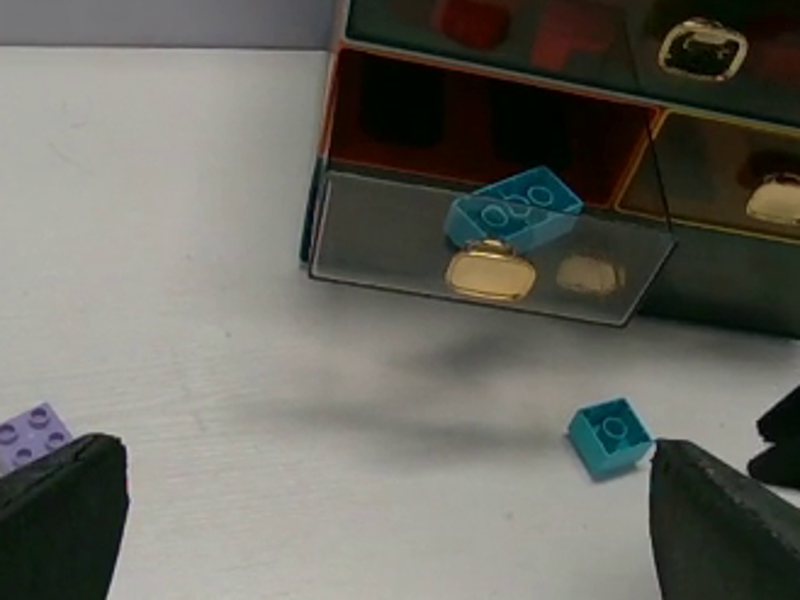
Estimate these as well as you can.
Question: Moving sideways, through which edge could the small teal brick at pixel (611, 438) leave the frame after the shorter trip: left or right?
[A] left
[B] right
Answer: B

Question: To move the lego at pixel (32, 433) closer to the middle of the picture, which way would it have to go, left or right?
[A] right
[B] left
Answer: A

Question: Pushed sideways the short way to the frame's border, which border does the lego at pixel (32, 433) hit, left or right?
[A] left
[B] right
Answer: A

